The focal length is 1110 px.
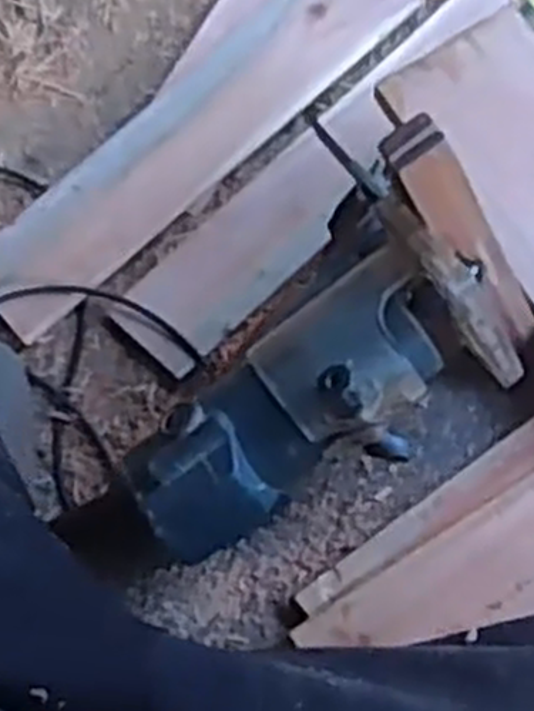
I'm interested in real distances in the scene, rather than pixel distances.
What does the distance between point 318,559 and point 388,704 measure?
146 mm

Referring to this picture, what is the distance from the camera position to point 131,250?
3.770 feet

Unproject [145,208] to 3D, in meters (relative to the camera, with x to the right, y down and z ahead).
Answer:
(-0.123, -0.148, 1.159)

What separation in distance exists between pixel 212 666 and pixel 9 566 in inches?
4.43

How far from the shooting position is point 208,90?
118.3 cm

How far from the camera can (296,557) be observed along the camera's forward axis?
0.620 m

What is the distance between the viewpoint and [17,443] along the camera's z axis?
43.48 inches

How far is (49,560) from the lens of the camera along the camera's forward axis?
546 millimetres

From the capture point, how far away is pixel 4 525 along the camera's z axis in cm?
55.5

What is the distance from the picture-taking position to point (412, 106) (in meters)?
0.678

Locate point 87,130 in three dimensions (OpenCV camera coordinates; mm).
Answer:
(-185, -232, 1184)

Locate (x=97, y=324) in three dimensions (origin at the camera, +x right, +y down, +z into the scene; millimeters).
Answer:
(-172, -30, 1146)

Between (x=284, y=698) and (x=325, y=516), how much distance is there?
151 mm

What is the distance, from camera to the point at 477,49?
68.6 centimetres

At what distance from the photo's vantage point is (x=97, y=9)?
1.225 meters

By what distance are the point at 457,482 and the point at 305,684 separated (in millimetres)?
177
